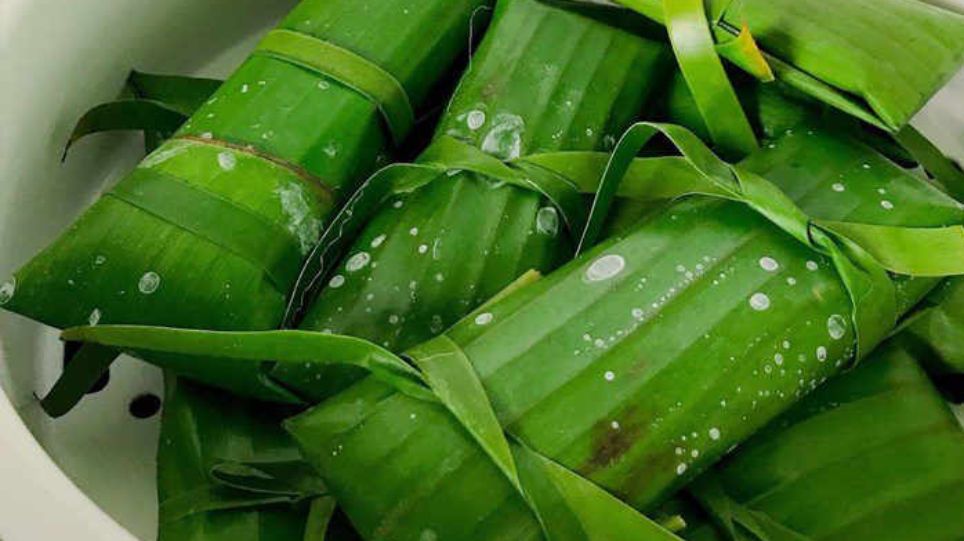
Operator: Say the depth of the banana leaf parcel at (626, 367).
Robot: about 13.9 inches
Operator: From this vantage point, how far off is the leaf strip tie at (482, 424)?
Robot: about 13.5 inches
Operator: Am I right that the point at (348, 432) is closer to the camera than the point at (459, 44), or not? Reply YES or NO.
Robot: YES
Operator: The point at (876, 40) — depth?
Robot: about 15.8 inches
Operator: What's the depth to the point at (281, 250)?
Robot: about 15.0 inches
Operator: Judging from the image, how far is the leaf strip tie at (482, 424) from the banana leaf parcel at (626, 367)?
Robot: about 1.3 inches
